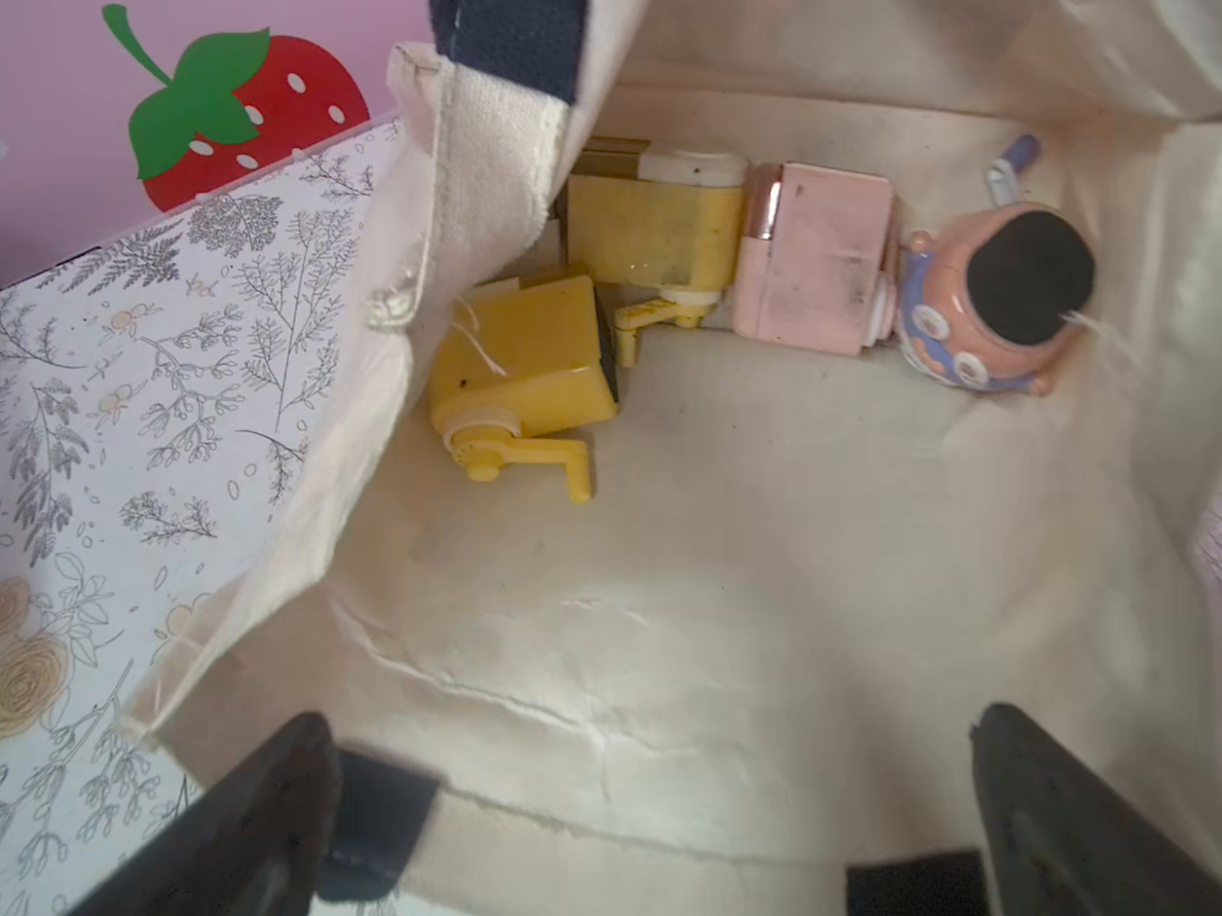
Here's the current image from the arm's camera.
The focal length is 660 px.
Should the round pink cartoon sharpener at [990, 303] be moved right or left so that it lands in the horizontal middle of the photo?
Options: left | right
left
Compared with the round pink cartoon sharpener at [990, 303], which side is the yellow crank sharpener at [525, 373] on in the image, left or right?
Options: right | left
left
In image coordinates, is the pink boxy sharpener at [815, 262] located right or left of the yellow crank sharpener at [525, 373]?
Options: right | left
right
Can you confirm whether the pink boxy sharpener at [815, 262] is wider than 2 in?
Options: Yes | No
Yes
